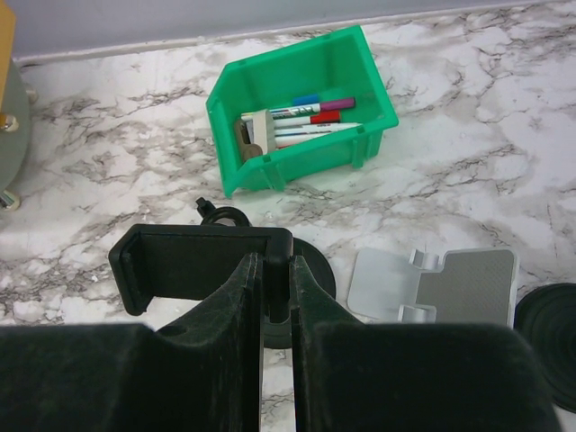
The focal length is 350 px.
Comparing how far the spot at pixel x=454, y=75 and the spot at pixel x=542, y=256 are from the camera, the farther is the spot at pixel x=454, y=75.
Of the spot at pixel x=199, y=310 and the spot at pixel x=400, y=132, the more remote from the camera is the spot at pixel x=400, y=132.
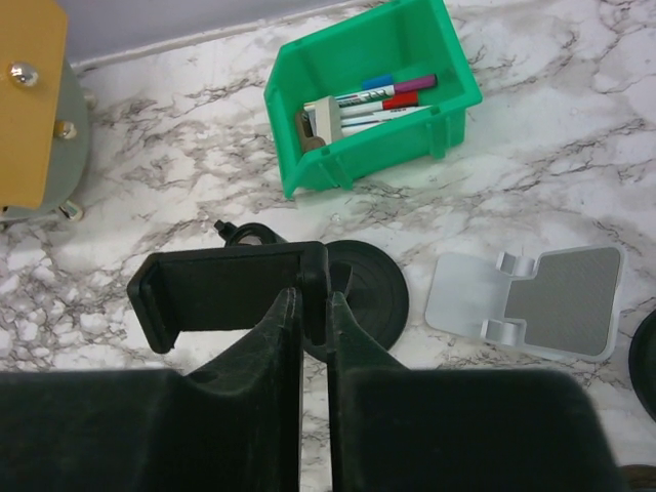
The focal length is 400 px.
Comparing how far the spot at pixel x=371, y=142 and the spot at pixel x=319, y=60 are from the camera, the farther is the spot at pixel x=319, y=60.
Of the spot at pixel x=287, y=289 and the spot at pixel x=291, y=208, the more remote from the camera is the spot at pixel x=291, y=208.
